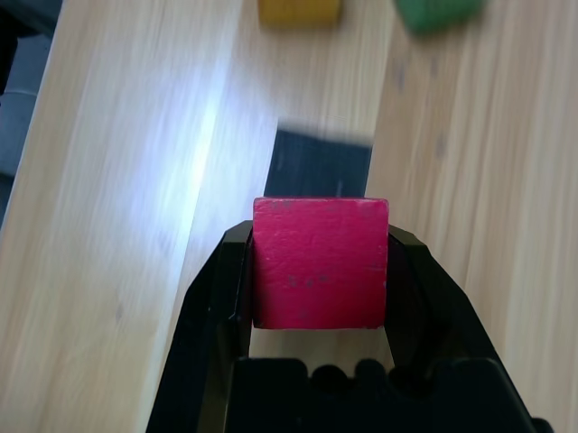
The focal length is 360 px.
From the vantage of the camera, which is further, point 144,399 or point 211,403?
point 144,399

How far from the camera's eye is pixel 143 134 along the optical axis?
17.7cm

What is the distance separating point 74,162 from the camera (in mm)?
175

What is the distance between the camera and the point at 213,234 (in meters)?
0.171

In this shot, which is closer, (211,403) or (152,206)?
(211,403)

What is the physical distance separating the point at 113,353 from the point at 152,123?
0.112m

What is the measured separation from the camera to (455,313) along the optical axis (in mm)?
80

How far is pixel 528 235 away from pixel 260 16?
0.171m

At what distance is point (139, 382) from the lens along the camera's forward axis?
0.530 ft

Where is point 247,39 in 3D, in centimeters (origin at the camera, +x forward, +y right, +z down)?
(18.3, -1.9, -9.2)

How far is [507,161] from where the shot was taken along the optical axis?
175mm

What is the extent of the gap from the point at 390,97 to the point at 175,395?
165 millimetres

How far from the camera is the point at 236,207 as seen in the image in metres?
0.173

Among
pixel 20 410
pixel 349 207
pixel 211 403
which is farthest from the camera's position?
pixel 20 410

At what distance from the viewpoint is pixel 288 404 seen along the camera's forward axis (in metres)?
0.055

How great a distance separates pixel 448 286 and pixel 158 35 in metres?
0.181

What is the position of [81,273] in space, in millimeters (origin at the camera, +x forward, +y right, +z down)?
(168, -96, 27)

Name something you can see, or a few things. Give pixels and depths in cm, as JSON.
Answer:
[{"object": "red block", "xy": [321, 262], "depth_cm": 10.5}]
